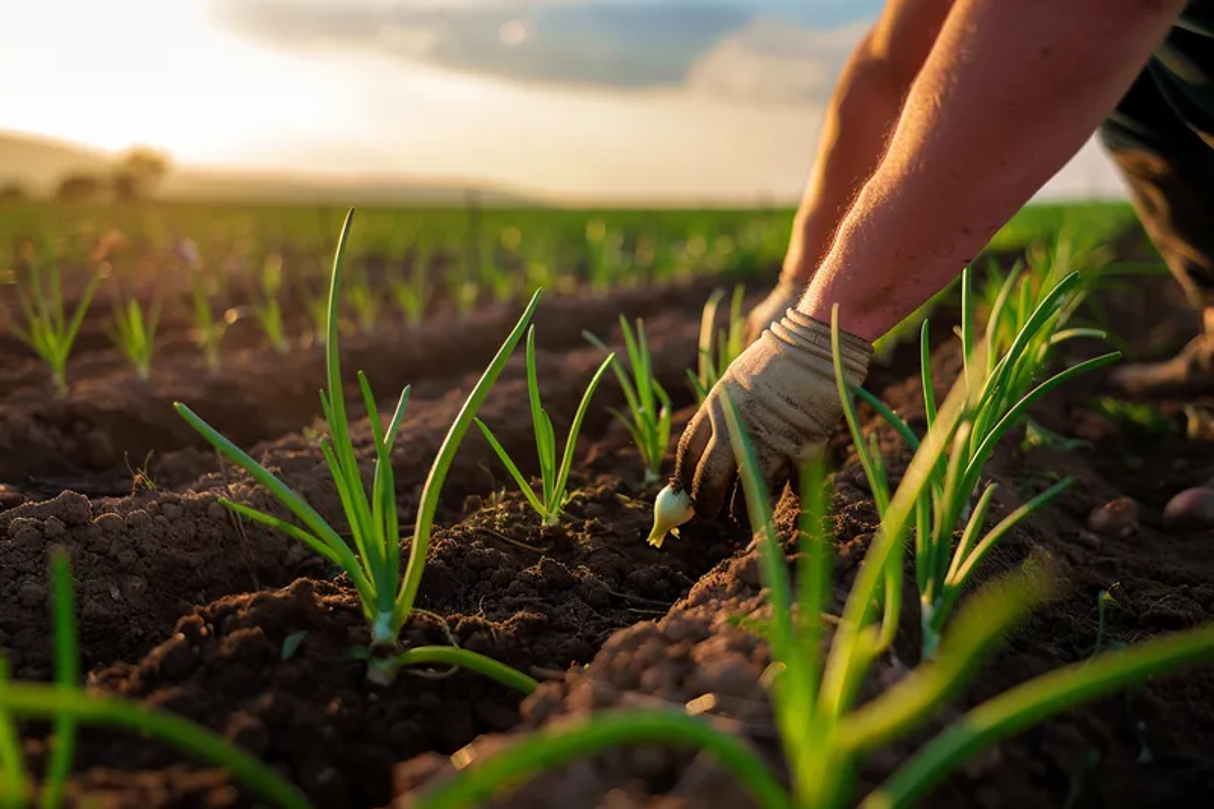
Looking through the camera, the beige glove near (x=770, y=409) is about 95.3 centimetres away.
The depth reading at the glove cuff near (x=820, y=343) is 94.3 centimetres.
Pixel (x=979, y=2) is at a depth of 81.0 centimetres.
